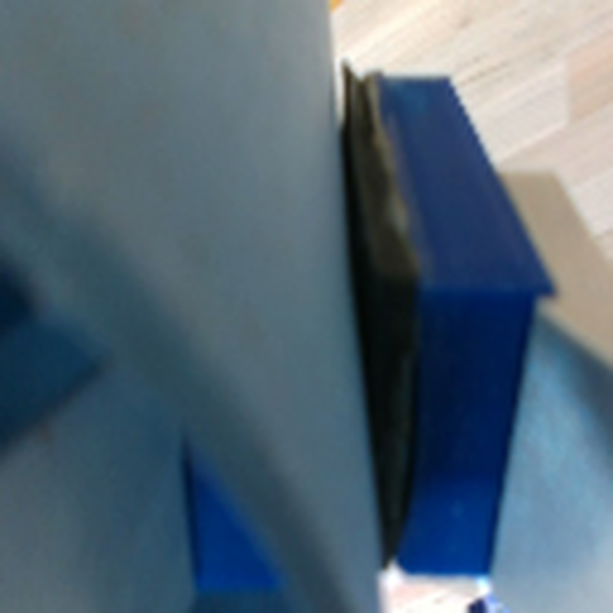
measured depth of point [519, 112] - 0.345 m.
point [591, 155] distance from viewpoint - 0.365 m.
point [519, 155] camera range - 0.358 m.
